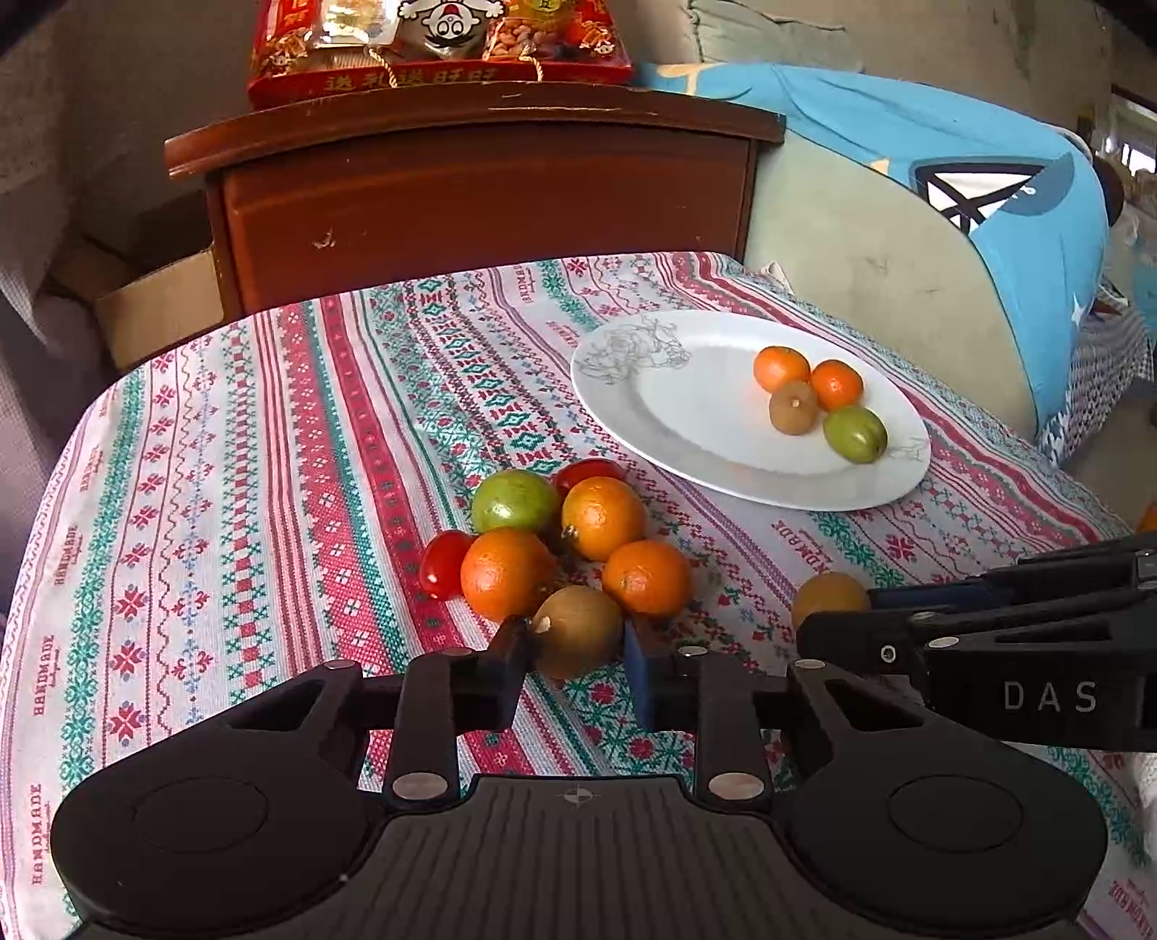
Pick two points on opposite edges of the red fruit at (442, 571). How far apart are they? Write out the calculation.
Actual span ≈ 2.5 cm
Edge pixels: (436, 600), (453, 530)
Apparent span = √((453 − 436)² + (600 − 530)²) = 72 px
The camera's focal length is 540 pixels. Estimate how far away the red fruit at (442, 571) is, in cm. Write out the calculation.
Distance = focal length × actual span ÷ apparent span = 540 × 2.5 ÷ 72 = 18.8 cm
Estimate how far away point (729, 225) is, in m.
0.452
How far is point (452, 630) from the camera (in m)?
0.172
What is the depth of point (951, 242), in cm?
29.8
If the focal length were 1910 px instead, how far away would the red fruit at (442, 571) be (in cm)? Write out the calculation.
Distance = focal length × actual span ÷ apparent span = 1910 × 2.5 ÷ 72 = 66.3 cm
